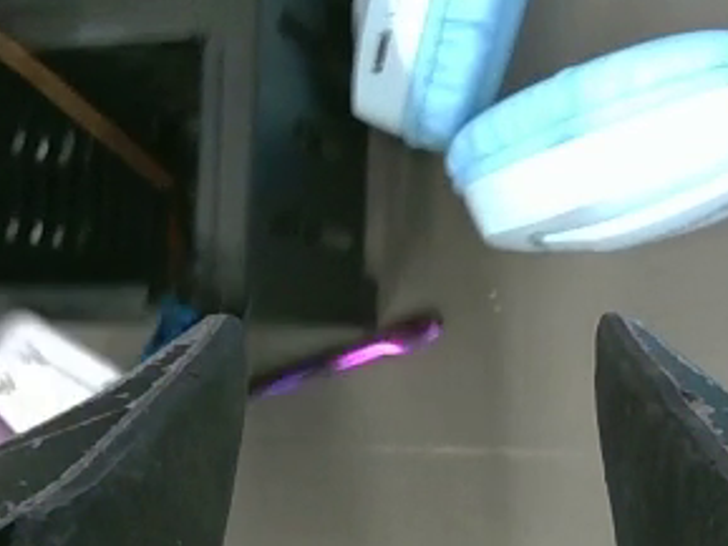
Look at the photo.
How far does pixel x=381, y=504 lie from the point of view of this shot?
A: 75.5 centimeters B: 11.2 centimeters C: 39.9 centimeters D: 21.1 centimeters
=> C
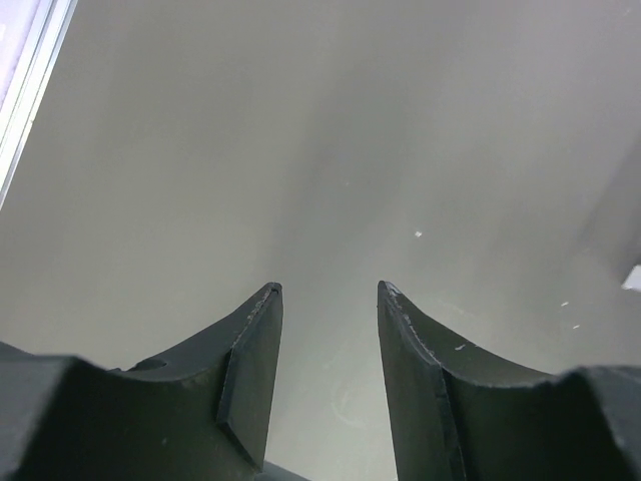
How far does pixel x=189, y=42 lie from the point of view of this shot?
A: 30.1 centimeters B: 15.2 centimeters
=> A
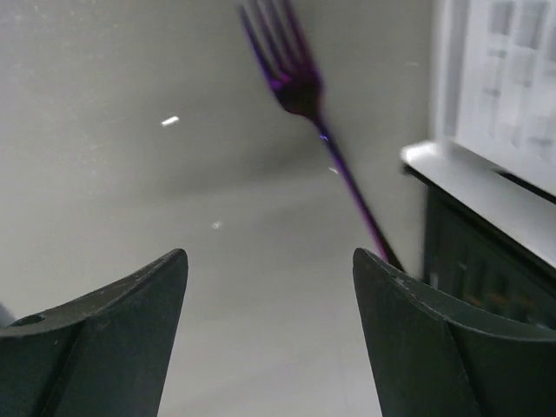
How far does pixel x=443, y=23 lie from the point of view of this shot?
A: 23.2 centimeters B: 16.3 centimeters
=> B
